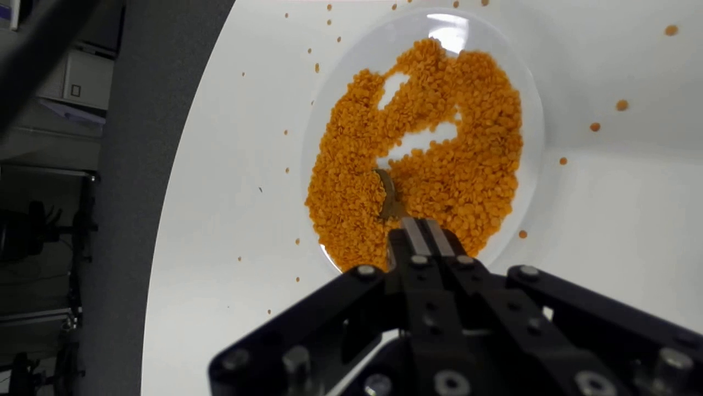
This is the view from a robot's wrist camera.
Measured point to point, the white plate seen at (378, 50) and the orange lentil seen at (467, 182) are 124 mm apart.
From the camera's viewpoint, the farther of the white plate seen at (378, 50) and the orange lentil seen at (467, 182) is the white plate.
